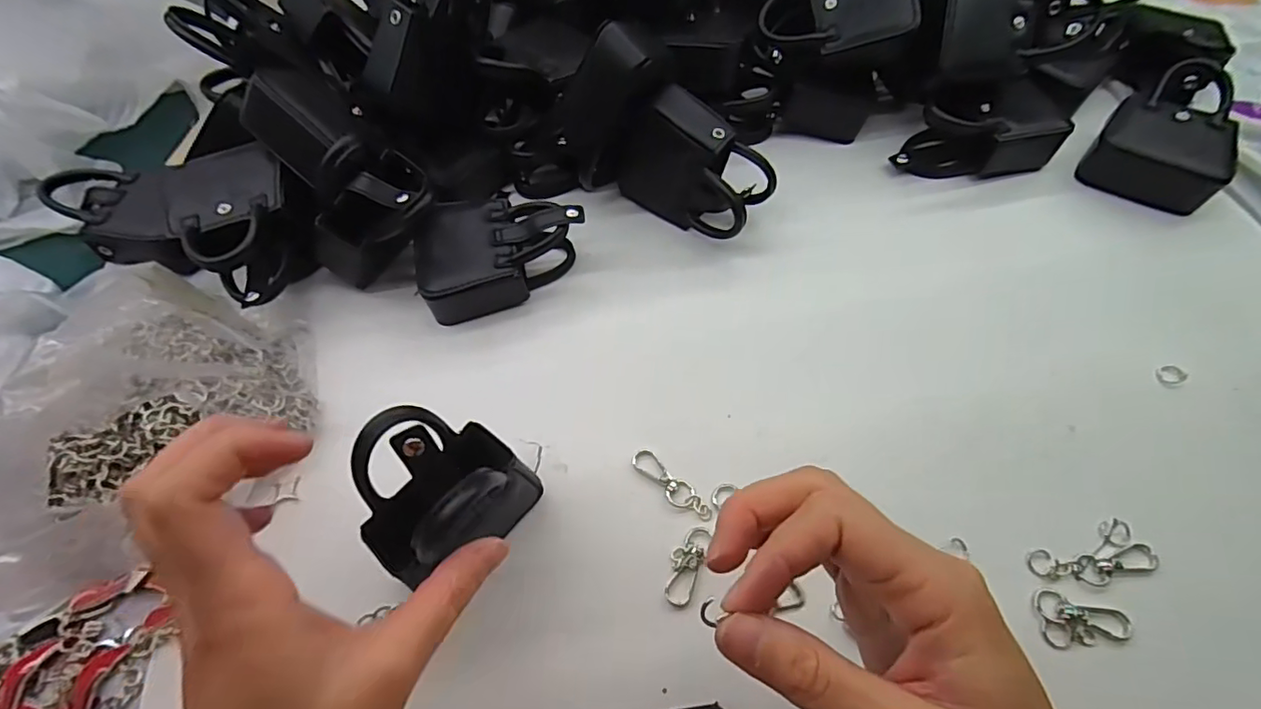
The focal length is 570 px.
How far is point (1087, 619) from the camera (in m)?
0.263
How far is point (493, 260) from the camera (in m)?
0.350
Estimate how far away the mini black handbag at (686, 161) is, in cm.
38.3
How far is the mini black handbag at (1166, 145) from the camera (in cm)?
39.6
